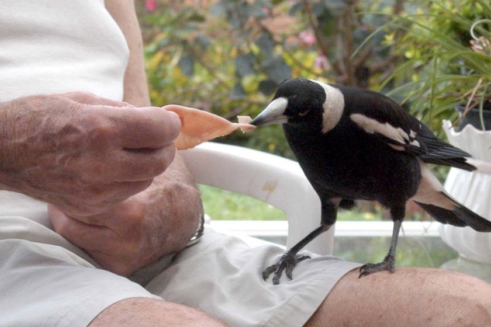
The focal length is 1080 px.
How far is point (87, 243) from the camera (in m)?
0.984
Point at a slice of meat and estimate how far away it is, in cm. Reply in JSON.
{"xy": [201, 125], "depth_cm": 96.2}
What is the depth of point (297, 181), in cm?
115.6
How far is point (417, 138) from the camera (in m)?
1.123
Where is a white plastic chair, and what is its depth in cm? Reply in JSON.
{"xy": [263, 186], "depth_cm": 117.3}
